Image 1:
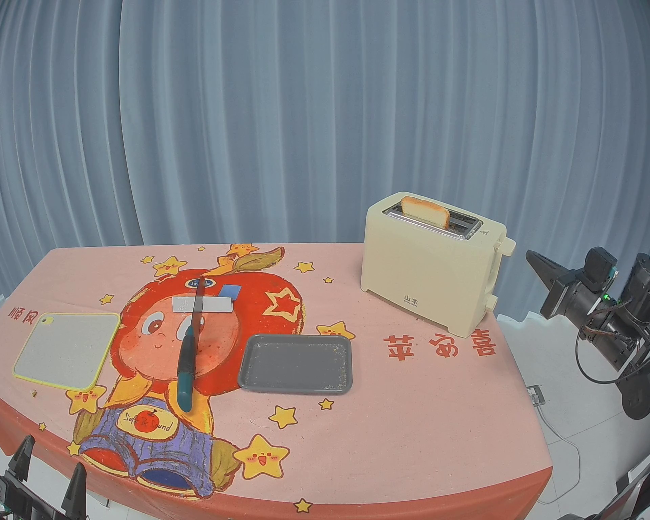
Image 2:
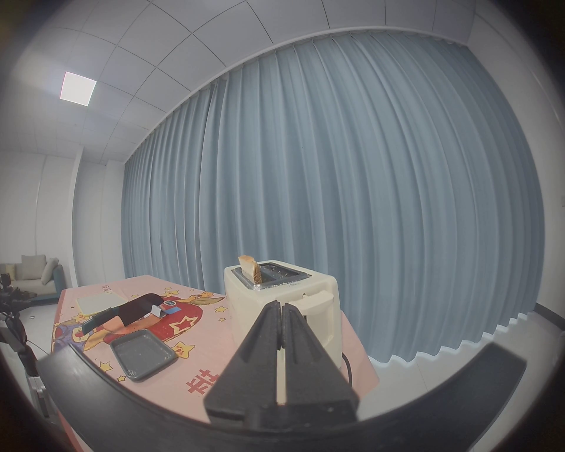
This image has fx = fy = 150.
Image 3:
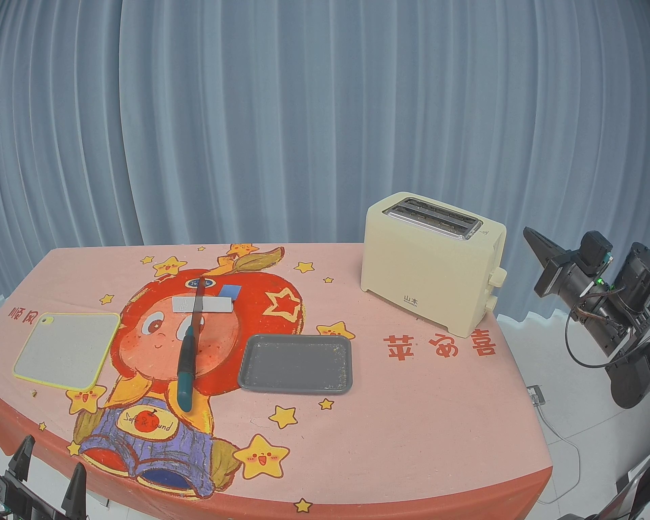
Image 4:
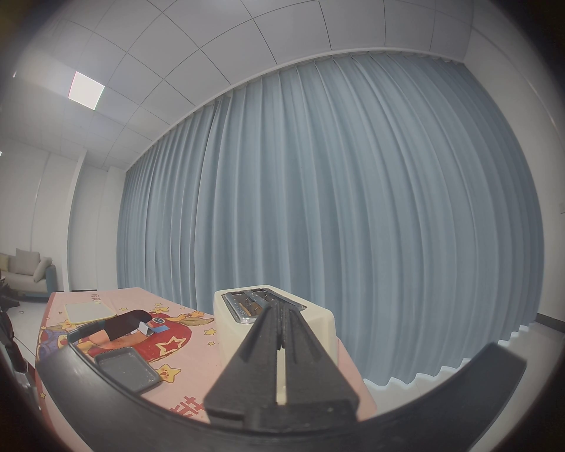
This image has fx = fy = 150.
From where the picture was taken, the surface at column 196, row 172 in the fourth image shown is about 140 cm away.
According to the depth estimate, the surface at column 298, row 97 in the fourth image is 114 cm from the camera.
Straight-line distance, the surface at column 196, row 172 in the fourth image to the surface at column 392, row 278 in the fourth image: 186 cm.
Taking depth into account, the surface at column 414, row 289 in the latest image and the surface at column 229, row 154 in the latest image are 175 cm apart.
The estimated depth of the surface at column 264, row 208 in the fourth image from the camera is 106 cm.
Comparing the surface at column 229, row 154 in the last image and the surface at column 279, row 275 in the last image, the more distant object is the surface at column 229, row 154 in the last image.
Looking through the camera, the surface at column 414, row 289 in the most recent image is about 67 cm away.
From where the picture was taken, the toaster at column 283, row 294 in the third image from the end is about 15 cm away.
